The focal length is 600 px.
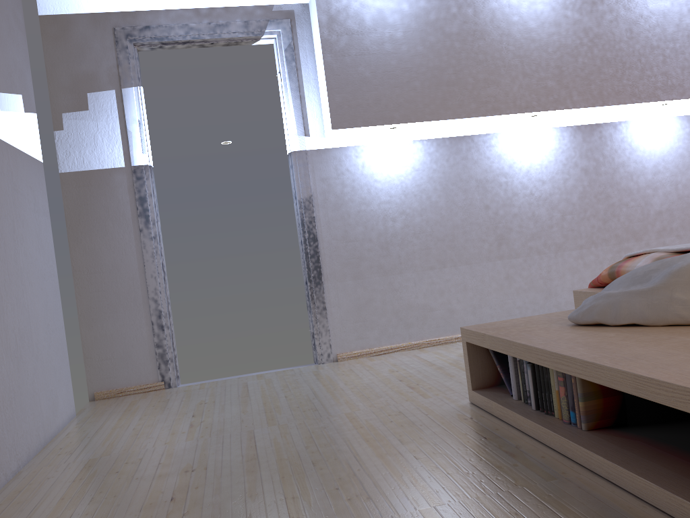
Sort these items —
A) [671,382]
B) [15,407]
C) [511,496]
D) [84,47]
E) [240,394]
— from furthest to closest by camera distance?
[84,47]
[240,394]
[15,407]
[511,496]
[671,382]

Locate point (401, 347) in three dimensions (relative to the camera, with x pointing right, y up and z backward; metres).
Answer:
(0.36, -0.55, -3.73)

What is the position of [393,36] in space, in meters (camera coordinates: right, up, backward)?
(0.29, 1.32, -3.54)

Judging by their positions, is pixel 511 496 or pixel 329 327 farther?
pixel 329 327

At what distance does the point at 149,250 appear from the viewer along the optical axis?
137 inches

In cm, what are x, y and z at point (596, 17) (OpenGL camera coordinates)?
(159, 153, -379)

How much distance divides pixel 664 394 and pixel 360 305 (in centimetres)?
250

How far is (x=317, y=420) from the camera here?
7.96ft

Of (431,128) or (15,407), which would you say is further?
(431,128)

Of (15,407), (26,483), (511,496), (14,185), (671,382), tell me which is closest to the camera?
(671,382)

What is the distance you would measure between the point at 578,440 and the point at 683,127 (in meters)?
3.32

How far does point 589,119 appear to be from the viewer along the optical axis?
4.02 m

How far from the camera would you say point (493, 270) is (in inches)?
153

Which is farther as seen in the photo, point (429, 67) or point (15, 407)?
point (429, 67)

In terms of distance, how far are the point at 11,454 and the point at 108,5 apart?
8.26ft

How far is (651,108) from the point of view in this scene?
13.4 ft

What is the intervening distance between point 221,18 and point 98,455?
2537 millimetres

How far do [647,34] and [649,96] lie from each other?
1.30ft

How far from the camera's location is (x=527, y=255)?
3920mm

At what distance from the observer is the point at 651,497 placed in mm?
1360

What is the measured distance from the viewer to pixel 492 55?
12.0ft

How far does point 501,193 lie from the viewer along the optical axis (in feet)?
12.8

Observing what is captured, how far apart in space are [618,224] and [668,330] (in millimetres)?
2456
